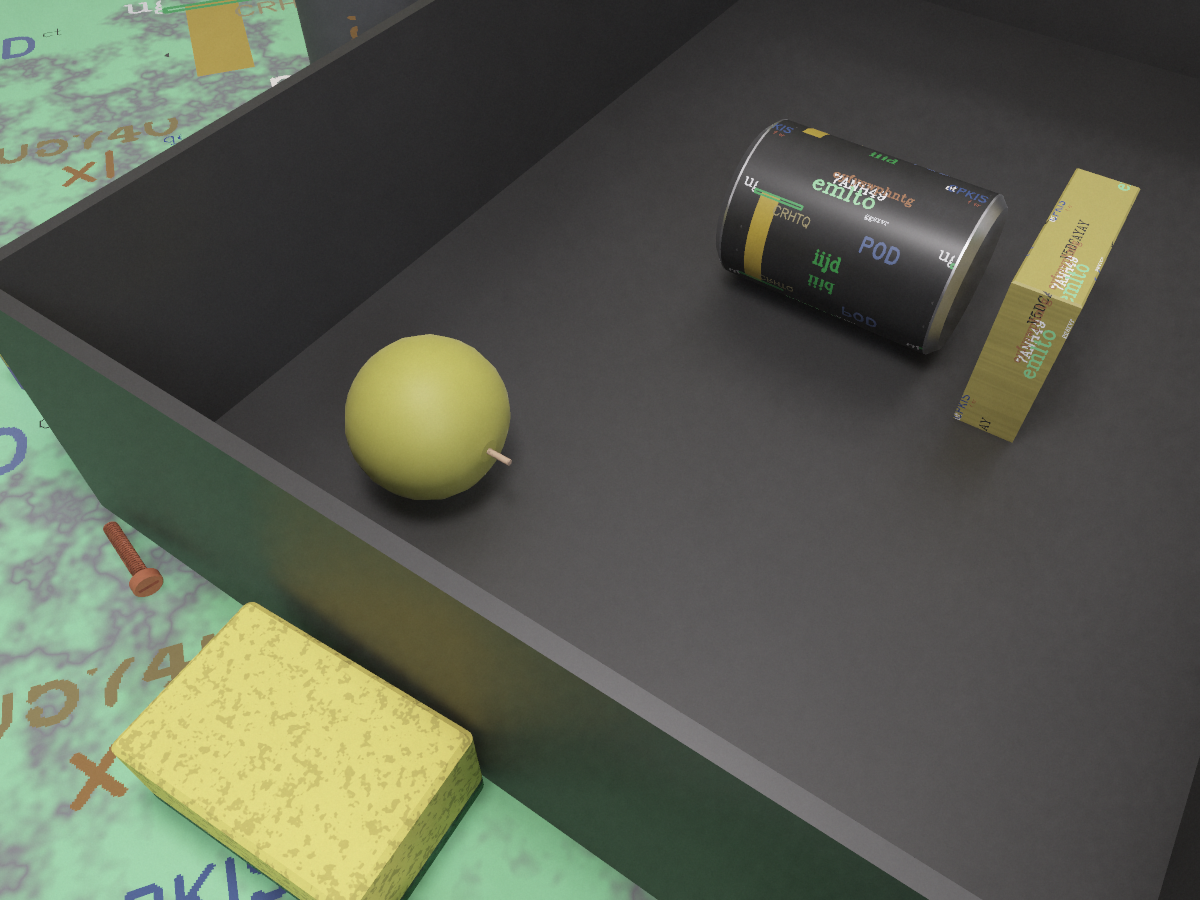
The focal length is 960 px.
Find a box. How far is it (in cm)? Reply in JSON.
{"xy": [1044, 302], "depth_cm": 35.8}
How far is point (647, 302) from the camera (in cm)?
46.7
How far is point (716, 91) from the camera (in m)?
0.589
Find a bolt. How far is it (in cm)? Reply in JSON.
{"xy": [133, 562], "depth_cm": 36.6}
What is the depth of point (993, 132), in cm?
56.1
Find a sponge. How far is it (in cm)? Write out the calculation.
Location: (304, 763)
Opposite edges: (177, 675), (438, 853)
Apparent span = sqrt((438 - 177)^2 + (853 - 675)^2) = 316 px
Physical span ≈ 9.8 cm
Distance = focal length * physical span / apparent span = 960 * 9.8 / 316 = 29.8 cm
